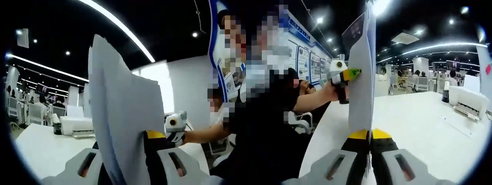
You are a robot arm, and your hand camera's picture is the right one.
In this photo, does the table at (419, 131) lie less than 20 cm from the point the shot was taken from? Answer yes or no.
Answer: no
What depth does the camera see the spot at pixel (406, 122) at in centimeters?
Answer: 30.5
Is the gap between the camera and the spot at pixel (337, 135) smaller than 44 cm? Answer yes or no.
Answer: yes
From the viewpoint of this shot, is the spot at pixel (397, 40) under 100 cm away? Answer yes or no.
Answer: no
